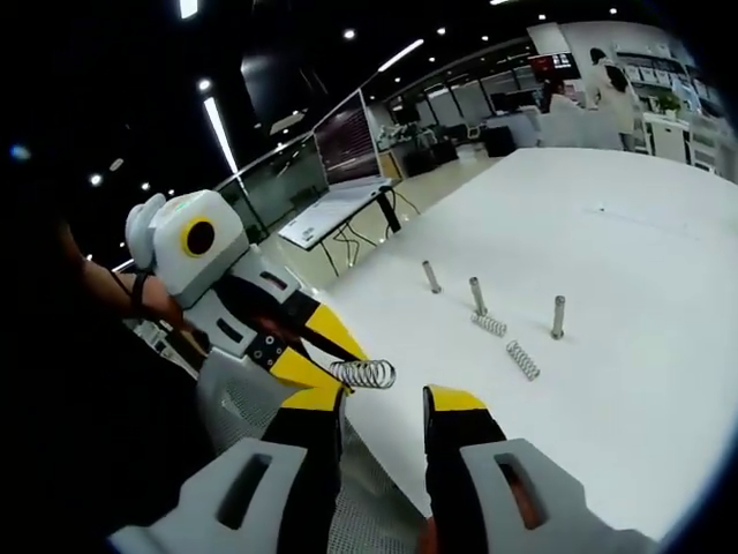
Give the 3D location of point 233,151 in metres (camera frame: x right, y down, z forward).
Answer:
(-3.287, -2.951, 4.241)

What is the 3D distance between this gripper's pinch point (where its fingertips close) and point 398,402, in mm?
163

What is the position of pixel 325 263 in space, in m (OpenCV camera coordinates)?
(-0.627, -0.217, 2.852)

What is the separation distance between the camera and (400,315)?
15.41 inches

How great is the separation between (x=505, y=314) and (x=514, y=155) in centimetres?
93.0

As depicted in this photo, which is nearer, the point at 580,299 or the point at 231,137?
the point at 580,299

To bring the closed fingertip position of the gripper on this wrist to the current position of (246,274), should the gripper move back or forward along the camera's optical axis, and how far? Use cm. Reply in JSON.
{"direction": "forward", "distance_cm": 4.0}

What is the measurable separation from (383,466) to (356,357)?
0.158 metres

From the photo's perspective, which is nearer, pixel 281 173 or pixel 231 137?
pixel 231 137

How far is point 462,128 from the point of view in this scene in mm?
4516

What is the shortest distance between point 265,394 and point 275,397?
0.013 meters

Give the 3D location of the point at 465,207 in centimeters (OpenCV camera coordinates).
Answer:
(23.6, -20.4, 61.5)

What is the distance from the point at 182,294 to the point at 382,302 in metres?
0.346

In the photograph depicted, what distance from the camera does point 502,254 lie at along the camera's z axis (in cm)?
39.1

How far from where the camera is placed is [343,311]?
0.479 metres

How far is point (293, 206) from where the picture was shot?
222.63 inches

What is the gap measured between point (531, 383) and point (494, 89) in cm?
588.3

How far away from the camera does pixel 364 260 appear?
0.623 meters

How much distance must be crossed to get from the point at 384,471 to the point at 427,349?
167 mm

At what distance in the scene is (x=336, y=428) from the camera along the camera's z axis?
73 millimetres

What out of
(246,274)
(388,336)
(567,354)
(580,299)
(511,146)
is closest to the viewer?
(246,274)

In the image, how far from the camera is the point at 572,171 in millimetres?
515

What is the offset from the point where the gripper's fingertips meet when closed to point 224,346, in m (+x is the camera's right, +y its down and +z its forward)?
(-0.104, -0.020, 0.006)

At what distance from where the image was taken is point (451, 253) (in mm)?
469

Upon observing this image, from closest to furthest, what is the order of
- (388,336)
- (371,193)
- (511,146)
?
(388,336) < (371,193) < (511,146)

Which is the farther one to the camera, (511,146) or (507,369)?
(511,146)

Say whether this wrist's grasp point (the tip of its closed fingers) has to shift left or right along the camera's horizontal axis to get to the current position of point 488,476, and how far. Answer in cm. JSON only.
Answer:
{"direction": "right", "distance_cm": 2.4}
